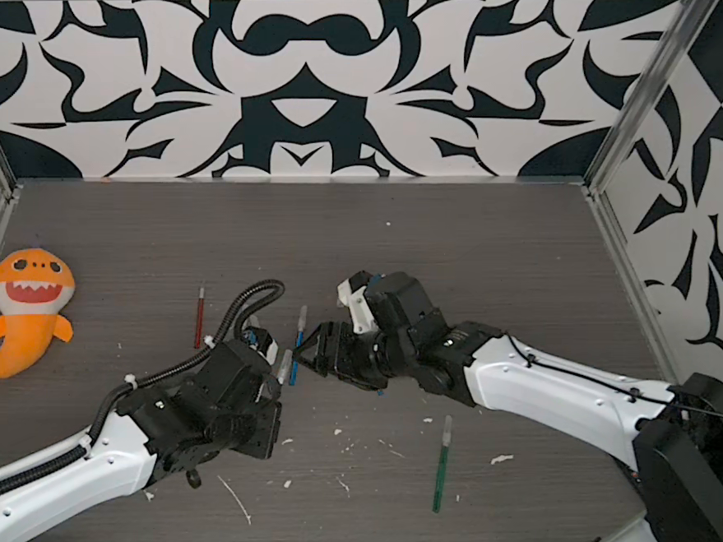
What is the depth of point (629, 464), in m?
0.496
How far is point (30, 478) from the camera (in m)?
0.477
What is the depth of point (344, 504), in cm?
85.5
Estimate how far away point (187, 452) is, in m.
0.583
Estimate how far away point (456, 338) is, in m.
0.659
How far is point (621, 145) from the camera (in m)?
1.173
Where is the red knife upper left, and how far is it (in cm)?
(197, 320), 102.4 cm
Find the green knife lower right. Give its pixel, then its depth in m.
(444, 450), 0.888 m
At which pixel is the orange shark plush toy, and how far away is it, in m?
(30, 289), 0.971 m
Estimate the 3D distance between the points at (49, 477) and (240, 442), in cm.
26.6
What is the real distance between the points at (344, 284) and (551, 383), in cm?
33.6
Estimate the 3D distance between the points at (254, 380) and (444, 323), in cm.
22.6
